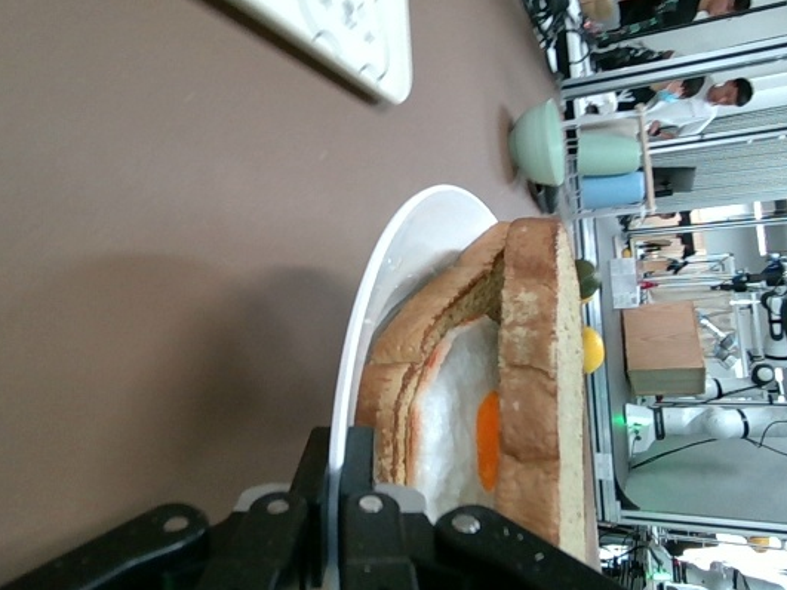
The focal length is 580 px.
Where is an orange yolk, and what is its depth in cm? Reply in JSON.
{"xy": [486, 418], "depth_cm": 20.3}
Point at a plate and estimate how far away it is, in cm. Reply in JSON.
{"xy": [437, 223], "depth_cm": 22.5}
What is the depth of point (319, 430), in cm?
15.8
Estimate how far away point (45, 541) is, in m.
0.160
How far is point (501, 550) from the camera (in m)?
0.100
